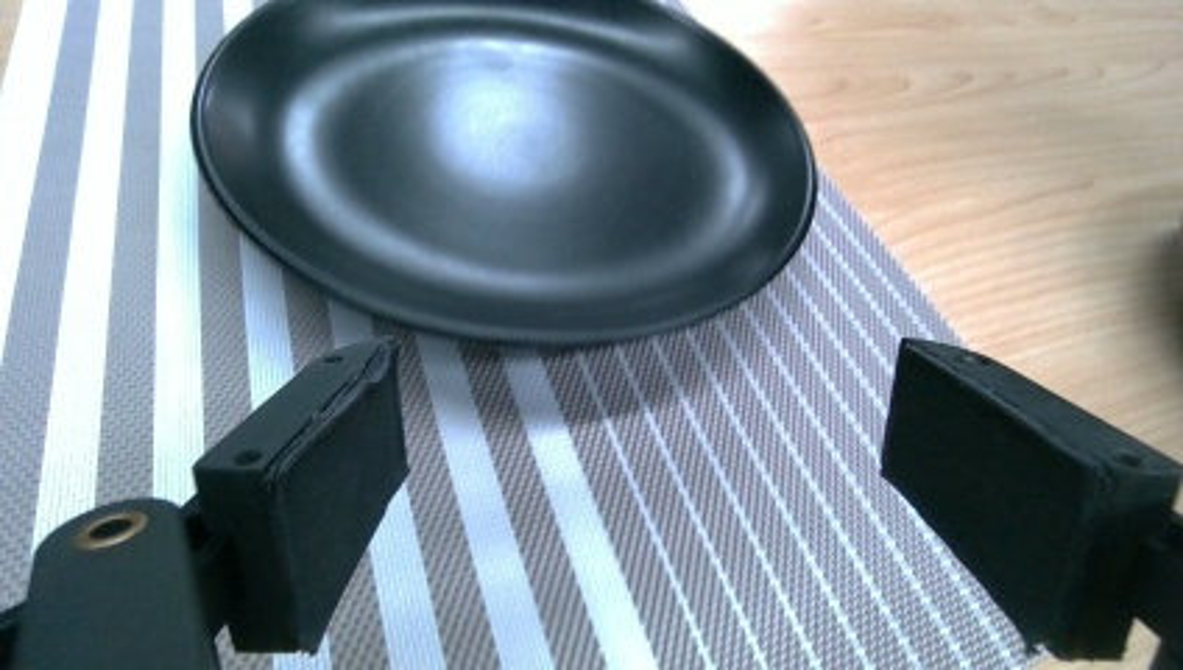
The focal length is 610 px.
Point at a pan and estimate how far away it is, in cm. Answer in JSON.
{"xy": [520, 166], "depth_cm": 23.2}
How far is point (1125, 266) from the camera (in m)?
0.27
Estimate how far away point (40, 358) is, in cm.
15.7
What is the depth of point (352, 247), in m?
0.19
